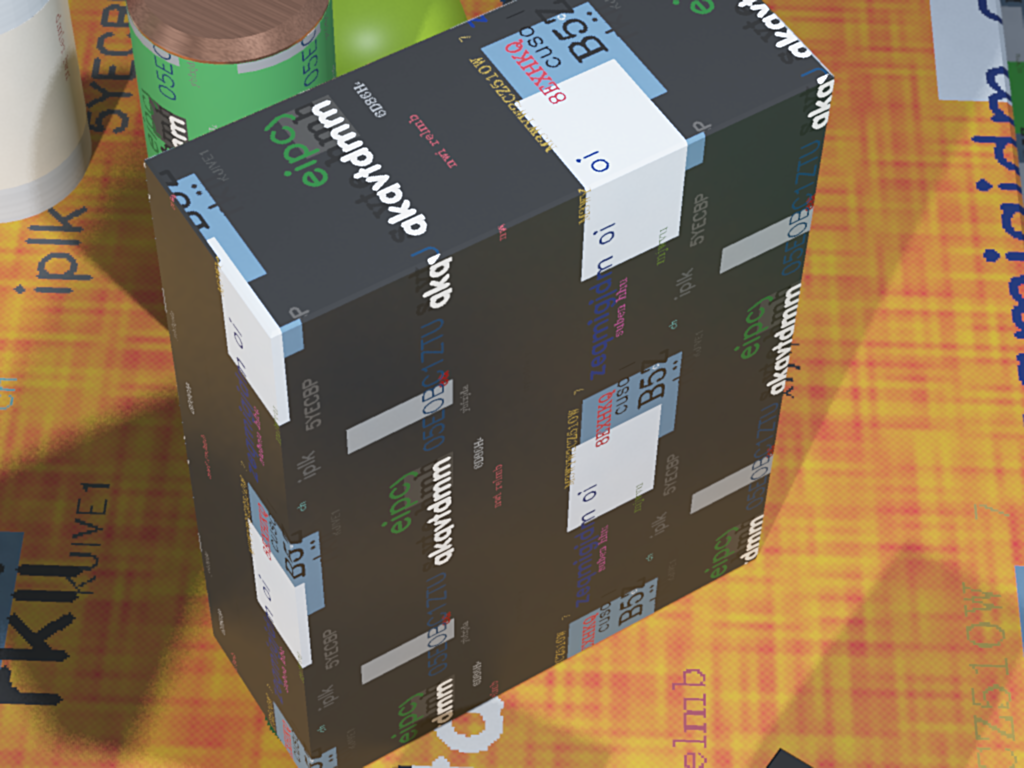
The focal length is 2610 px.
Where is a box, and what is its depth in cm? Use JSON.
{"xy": [485, 349], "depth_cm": 57.2}
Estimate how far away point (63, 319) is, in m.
0.773
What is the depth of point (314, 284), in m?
0.533
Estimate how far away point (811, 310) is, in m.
0.779
